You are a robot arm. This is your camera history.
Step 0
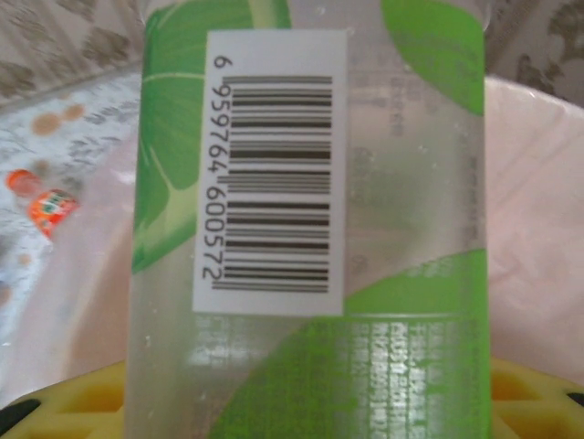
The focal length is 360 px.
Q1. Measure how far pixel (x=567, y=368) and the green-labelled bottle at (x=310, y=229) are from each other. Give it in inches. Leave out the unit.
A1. 9.6

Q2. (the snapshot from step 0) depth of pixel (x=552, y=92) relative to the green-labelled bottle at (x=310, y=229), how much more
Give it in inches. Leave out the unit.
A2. 7.2

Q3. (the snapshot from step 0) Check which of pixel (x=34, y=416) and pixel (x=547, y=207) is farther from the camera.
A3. pixel (x=547, y=207)

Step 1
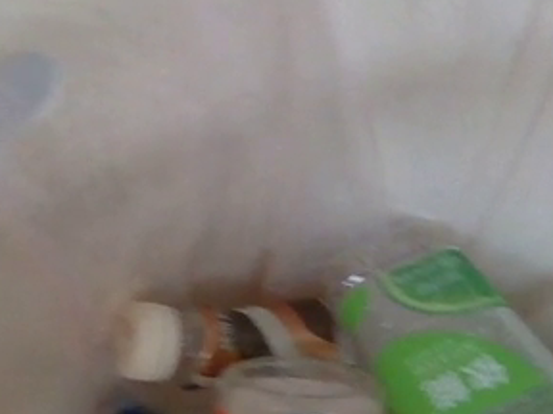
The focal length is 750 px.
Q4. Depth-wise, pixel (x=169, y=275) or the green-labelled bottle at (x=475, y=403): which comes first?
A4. green-labelled bottle at (x=475, y=403)

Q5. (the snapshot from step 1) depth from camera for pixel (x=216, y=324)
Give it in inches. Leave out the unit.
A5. 12.9

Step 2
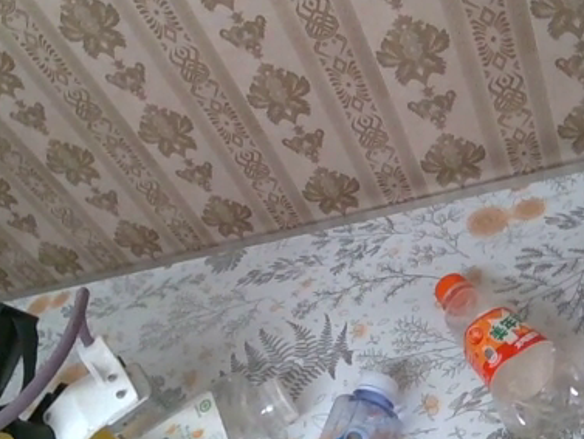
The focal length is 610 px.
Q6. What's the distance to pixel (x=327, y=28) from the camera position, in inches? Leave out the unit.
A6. 22.0

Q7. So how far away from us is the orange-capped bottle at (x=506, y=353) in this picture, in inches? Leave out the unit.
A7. 16.3

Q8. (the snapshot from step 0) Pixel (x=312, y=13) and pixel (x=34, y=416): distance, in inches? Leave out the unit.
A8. 3.0

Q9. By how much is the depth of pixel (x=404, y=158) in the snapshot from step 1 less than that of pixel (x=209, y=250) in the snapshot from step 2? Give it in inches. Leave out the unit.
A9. 20.0

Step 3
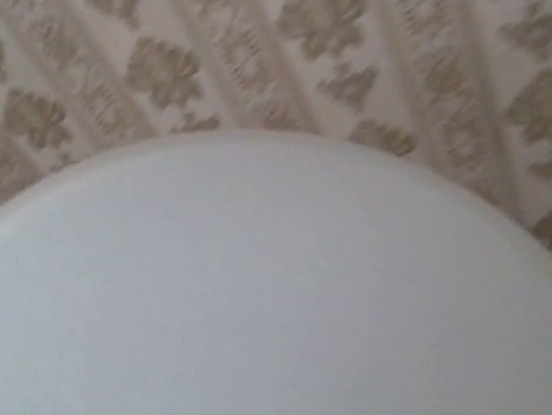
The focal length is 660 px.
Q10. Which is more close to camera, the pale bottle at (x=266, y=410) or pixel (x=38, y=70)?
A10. pale bottle at (x=266, y=410)

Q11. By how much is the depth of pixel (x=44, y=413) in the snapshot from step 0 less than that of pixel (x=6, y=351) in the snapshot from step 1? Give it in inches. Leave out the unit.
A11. 7.3

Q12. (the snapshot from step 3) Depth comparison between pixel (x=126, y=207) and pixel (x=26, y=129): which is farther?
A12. pixel (x=26, y=129)

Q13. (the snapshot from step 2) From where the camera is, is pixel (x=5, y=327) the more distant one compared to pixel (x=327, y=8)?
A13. no

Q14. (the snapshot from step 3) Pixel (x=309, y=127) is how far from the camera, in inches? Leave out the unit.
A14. 22.8

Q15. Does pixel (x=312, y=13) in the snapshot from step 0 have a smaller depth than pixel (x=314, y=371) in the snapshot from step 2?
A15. yes

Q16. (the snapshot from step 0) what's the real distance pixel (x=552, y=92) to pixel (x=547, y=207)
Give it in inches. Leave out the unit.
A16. 3.6

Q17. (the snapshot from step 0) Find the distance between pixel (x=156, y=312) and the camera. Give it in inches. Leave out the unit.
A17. 2.0

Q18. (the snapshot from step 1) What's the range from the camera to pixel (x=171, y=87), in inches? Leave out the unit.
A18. 8.6

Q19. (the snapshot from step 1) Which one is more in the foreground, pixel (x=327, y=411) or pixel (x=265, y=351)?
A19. pixel (x=327, y=411)

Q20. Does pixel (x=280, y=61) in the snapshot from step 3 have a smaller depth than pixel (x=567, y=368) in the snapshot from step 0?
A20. no

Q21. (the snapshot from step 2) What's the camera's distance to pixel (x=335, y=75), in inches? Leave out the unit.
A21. 23.3

